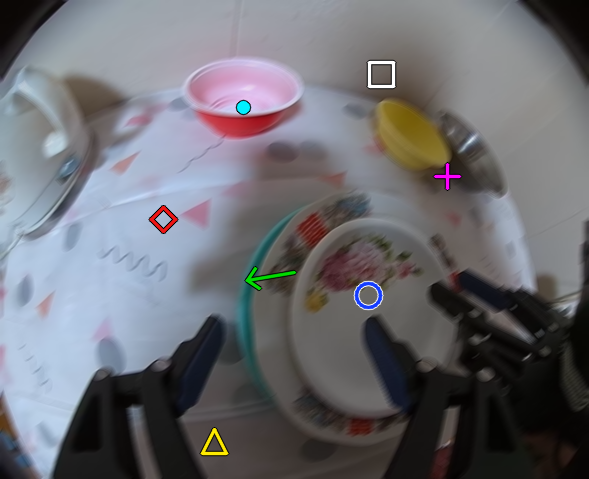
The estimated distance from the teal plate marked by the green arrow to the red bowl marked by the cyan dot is 21 cm.
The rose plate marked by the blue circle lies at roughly 17 cm from the camera.
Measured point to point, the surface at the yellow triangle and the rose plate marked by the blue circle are 17 cm apart.
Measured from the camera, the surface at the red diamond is 16 cm away.
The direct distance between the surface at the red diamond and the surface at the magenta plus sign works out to 38 cm.
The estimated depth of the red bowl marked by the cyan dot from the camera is 22 cm.
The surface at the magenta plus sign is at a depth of 27 cm.
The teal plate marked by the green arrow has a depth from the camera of 15 cm.
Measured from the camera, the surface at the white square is 26 cm away.
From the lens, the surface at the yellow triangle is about 12 cm away.
